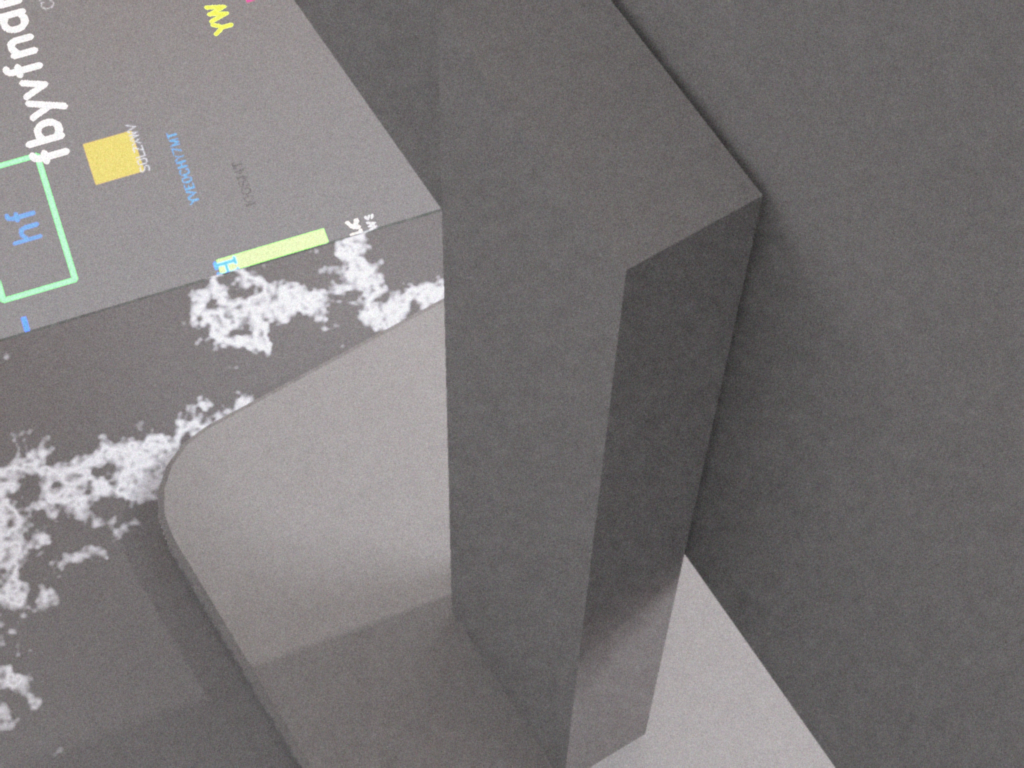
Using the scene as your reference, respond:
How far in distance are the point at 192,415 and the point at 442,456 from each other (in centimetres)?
7.3

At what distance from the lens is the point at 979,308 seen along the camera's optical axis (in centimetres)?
31.0

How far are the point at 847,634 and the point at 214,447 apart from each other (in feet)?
0.830

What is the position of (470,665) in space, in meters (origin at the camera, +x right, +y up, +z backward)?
(-0.011, -0.074, -0.603)

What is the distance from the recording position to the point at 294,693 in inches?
23.56

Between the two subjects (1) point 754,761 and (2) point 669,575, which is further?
(1) point 754,761

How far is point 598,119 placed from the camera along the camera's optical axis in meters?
0.359

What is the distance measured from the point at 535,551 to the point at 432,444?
144mm

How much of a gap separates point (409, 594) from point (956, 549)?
273mm

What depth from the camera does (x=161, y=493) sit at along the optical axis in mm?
624

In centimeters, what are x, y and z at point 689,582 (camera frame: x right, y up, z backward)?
(4.7, -5.3, -61.4)

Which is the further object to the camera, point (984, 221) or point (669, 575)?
point (669, 575)

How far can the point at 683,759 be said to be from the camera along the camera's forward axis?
592 millimetres

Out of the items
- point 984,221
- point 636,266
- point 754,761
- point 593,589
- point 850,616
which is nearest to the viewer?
point 984,221

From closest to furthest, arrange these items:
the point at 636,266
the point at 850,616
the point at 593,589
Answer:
the point at 636,266 → the point at 850,616 → the point at 593,589

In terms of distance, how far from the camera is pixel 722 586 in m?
0.477

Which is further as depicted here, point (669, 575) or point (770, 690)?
point (770, 690)

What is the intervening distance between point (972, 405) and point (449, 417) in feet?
0.623

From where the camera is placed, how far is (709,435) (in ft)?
1.414

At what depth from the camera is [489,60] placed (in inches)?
14.30

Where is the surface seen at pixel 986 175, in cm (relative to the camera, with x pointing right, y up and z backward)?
(6.0, 2.6, -29.0)

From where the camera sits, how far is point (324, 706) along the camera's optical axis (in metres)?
0.597

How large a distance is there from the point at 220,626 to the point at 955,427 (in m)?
0.312
